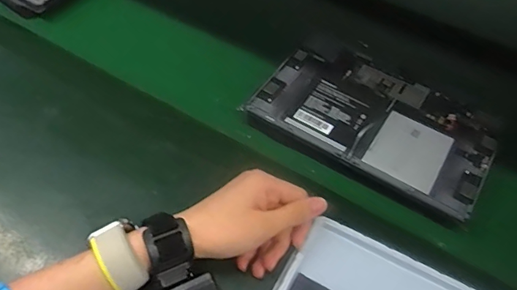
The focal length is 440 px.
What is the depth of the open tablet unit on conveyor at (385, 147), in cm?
49.1
